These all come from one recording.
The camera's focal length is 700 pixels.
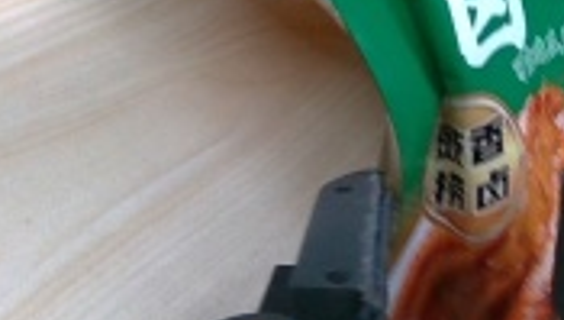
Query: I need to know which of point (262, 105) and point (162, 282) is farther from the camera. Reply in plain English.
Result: Point (262, 105), I'd say.
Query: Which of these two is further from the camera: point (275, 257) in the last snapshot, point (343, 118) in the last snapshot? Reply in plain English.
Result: Point (343, 118) in the last snapshot is further away.
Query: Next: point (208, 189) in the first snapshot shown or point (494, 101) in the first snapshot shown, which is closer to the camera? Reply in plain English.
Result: Closer: point (494, 101) in the first snapshot shown
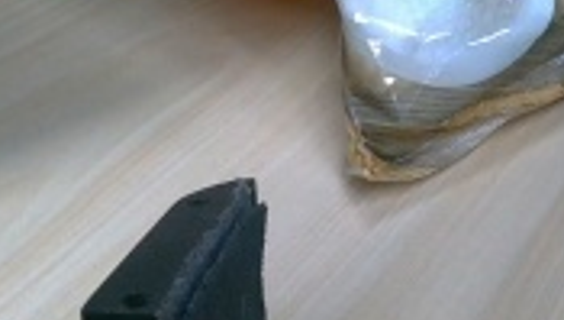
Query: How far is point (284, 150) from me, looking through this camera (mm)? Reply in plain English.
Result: 232 mm.
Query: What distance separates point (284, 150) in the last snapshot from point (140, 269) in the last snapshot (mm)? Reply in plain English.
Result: I'd say 153 mm.
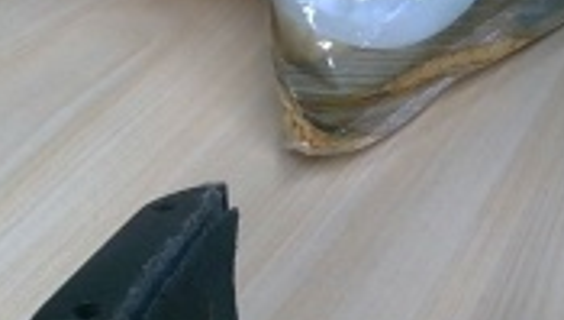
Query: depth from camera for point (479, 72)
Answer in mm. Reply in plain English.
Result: It's roughly 231 mm from the lens.
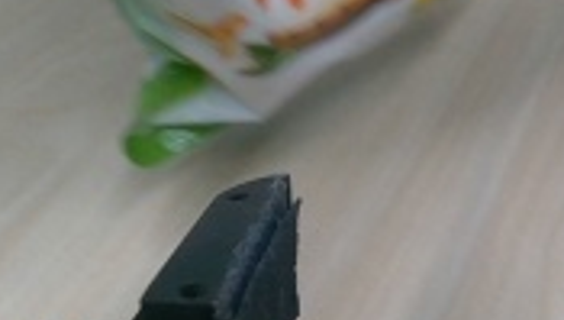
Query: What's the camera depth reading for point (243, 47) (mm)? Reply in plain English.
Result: It's 170 mm away.
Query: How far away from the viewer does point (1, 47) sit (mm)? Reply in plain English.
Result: 258 mm, roughly.
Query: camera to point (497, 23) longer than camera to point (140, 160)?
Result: Yes
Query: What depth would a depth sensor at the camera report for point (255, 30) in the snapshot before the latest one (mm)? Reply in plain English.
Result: I'd estimate 248 mm.
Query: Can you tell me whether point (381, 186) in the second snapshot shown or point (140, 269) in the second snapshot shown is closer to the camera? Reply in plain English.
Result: Point (140, 269) in the second snapshot shown, by the look of it.
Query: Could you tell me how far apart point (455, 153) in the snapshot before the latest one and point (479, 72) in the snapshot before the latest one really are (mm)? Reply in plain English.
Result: 38 mm or so.
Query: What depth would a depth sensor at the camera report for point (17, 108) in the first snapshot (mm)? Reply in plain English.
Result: 214 mm or so.
